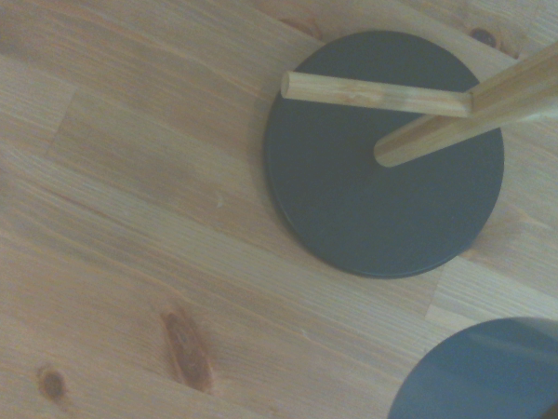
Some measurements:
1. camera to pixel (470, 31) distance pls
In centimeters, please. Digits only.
38.1
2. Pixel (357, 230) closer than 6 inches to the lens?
No.
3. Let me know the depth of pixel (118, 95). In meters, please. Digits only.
0.348
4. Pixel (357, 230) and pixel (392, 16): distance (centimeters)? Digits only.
14.5
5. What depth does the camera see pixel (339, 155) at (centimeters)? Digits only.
34.9
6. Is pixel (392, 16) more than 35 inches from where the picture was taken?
No.
